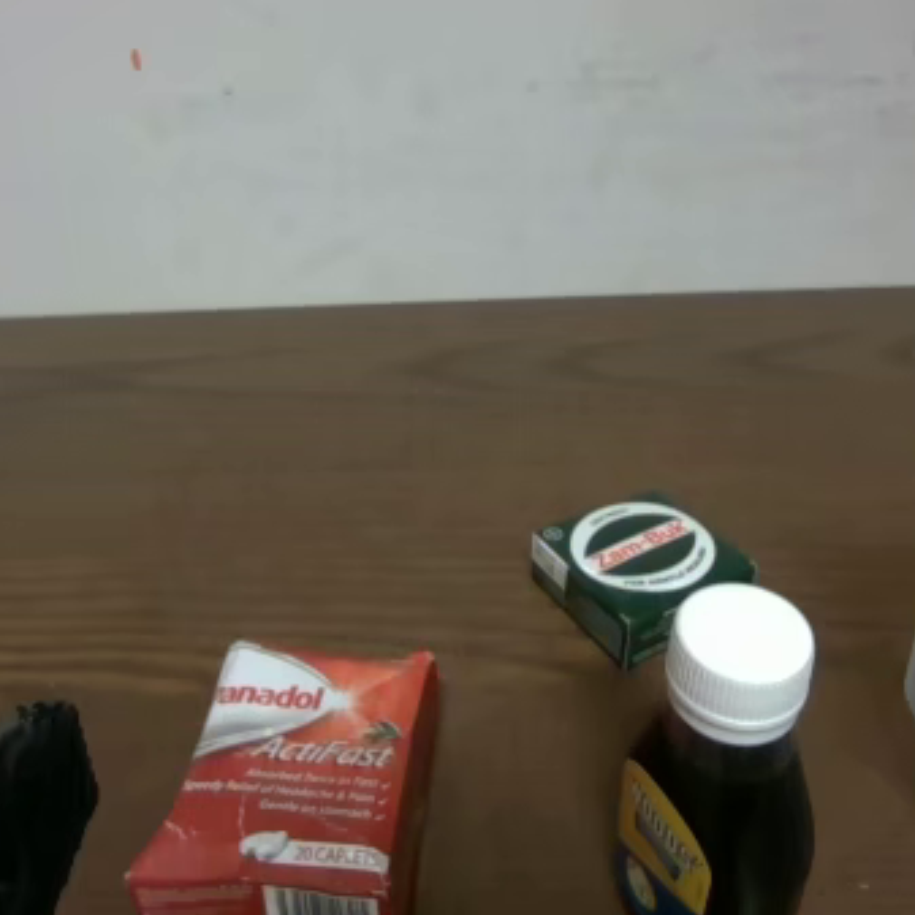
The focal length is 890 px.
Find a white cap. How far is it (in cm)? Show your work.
Position in the image: (739, 658)
Edge pixels: (741, 585), (741, 745)
Apparent size = 745 - 585 = 160 px
Real size ~ 3.4 cm
Depth = focal length * real size / apparent size = 890 * 3.4 / 160 = 18.9 cm
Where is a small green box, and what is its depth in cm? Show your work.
Position in the image: (631, 555)
Edge pixels: (570, 612), (694, 519)
Apparent size = sqrt((694 - 570)**2 + (612 - 519)**2) = 155 px
Real size ~ 6.2 cm
Depth = focal length * real size / apparent size = 890 * 6.2 / 155 = 35.6 cm
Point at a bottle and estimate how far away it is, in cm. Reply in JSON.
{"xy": [715, 826], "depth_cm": 19.8}
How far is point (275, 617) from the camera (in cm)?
36.0
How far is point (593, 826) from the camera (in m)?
0.273
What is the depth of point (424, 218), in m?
0.600
